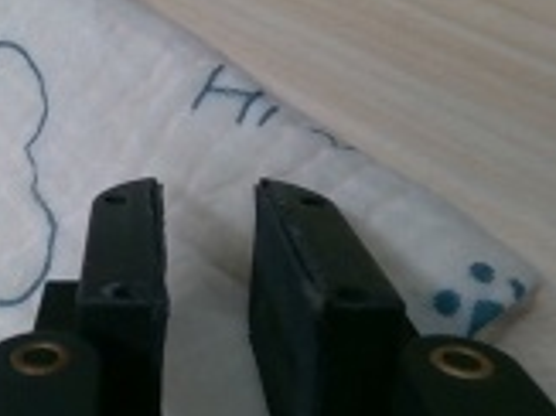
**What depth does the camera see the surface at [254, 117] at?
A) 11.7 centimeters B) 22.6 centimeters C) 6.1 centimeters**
A)

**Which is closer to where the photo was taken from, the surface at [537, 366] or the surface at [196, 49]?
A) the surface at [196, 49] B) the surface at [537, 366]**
B)

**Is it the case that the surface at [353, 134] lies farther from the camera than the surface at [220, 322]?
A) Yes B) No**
A)

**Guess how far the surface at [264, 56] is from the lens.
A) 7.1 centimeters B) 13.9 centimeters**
B)

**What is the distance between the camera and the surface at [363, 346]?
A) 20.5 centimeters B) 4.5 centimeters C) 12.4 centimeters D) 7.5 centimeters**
D)

